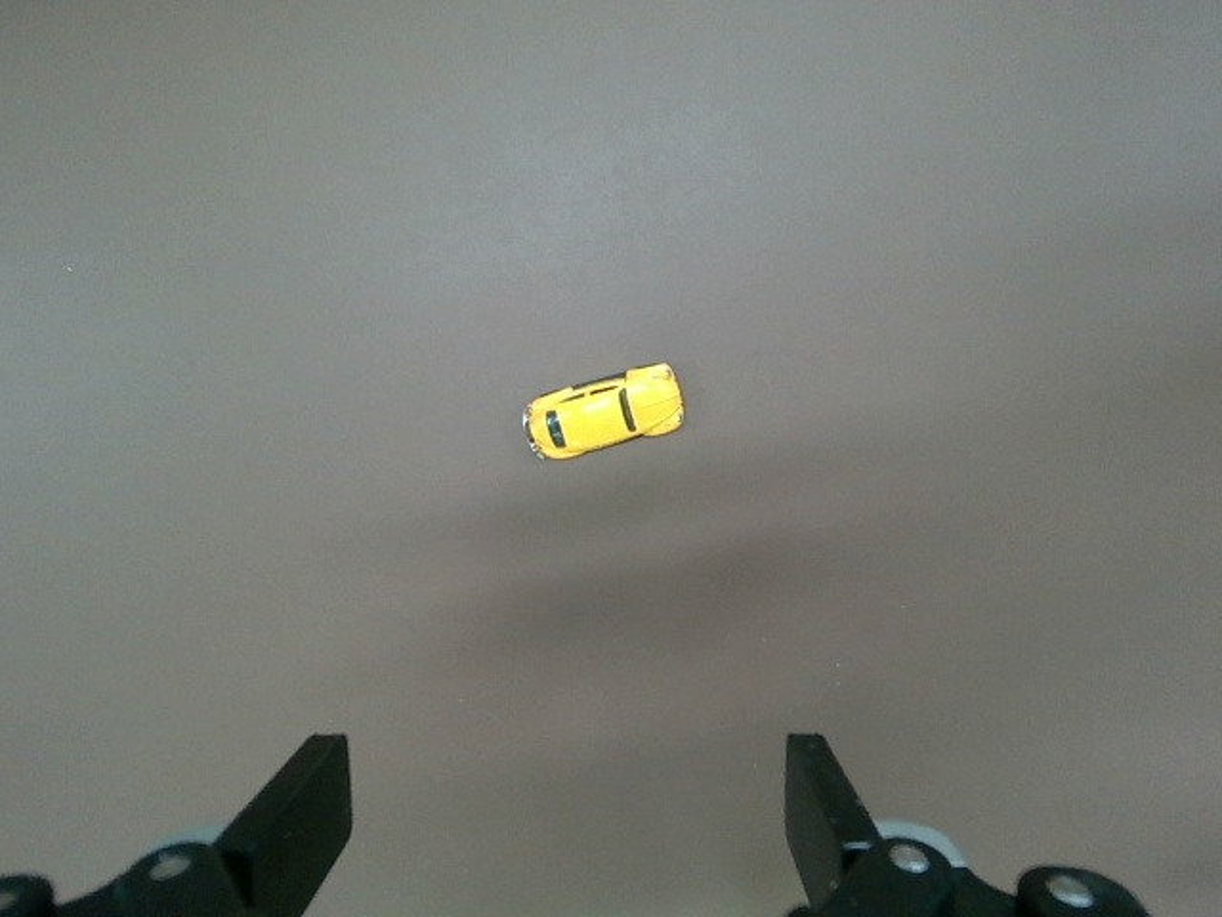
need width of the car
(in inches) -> 1.7 inches
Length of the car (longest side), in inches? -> 4.2 inches
